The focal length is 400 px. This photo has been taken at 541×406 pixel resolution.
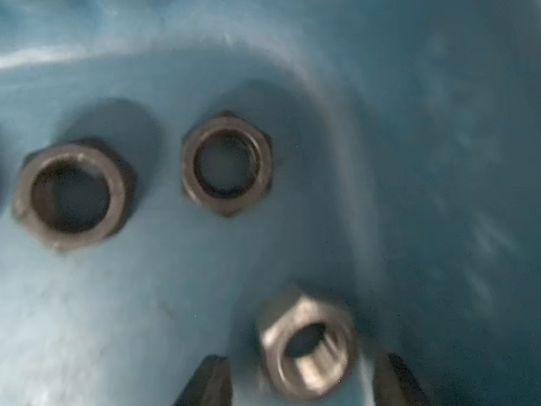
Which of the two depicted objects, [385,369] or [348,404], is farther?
[348,404]

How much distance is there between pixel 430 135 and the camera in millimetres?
76

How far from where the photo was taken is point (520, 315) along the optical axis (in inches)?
2.65

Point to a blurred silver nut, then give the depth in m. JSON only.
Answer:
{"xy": [306, 350], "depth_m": 0.112}

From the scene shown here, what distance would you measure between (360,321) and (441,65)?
2.92 inches

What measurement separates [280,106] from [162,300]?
5.5 centimetres

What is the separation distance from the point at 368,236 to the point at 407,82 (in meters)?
0.047

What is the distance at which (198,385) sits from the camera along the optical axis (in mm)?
87

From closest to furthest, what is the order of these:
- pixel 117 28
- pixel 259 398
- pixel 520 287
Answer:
1. pixel 520 287
2. pixel 117 28
3. pixel 259 398

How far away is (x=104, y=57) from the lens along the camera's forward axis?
93 mm

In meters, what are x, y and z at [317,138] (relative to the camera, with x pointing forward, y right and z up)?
(0.105, 0.013, 0.017)

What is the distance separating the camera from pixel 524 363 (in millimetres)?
69

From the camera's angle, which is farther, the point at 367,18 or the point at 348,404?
the point at 348,404

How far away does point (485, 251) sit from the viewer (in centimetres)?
7.1

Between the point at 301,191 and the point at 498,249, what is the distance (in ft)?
0.170

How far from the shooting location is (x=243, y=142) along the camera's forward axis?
0.318ft

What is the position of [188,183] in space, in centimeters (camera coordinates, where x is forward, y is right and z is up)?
(9.2, -1.8, 0.5)

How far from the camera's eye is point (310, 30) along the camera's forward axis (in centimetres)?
8.6
